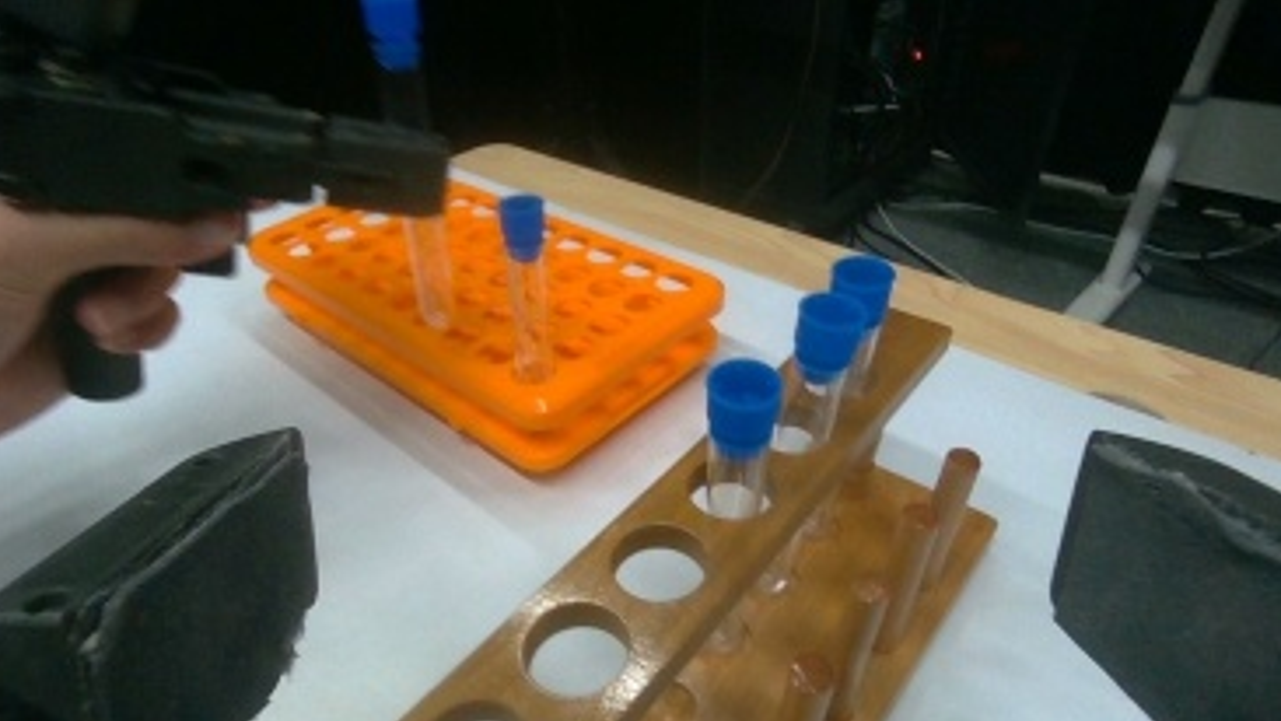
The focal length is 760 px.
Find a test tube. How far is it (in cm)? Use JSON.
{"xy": [743, 379], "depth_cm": 16.8}
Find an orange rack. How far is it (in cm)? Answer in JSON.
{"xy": [635, 302], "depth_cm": 34.6}
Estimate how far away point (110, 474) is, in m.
0.343
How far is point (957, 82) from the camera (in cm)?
188.8
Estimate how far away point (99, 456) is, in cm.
35.3
